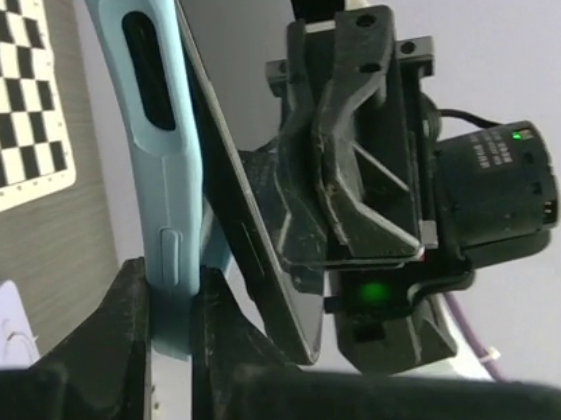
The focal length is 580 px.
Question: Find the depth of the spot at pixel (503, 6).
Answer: 80.3 cm

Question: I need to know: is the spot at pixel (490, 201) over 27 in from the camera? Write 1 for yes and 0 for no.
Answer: 0

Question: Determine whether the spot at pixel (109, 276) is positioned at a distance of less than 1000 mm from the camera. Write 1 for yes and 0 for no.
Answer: 1

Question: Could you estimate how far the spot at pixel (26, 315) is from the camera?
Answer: 53.8 cm

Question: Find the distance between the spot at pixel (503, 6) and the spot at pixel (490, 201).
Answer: 60.0 cm

